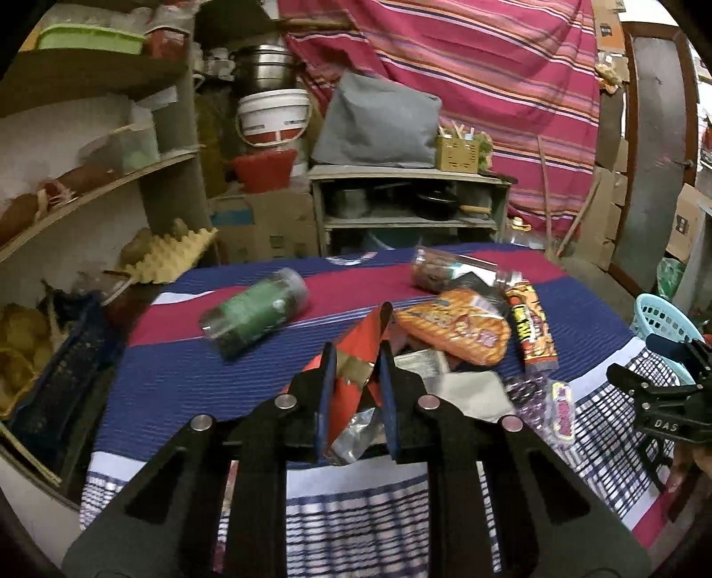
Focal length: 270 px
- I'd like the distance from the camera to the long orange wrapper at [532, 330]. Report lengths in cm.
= 24.0
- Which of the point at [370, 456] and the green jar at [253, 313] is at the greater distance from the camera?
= green jar at [253, 313]
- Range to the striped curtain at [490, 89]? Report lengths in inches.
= 39.3
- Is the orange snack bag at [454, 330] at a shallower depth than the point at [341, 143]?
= yes
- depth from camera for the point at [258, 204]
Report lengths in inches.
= 31.2
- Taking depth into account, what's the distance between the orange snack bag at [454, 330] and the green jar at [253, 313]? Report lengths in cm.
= 20.8
